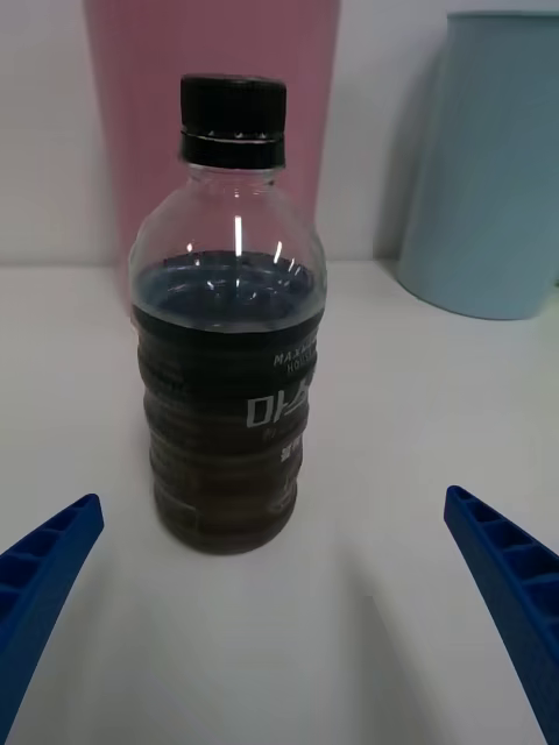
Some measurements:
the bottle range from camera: 137 mm.
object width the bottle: 63 mm.
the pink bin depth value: 248 mm.
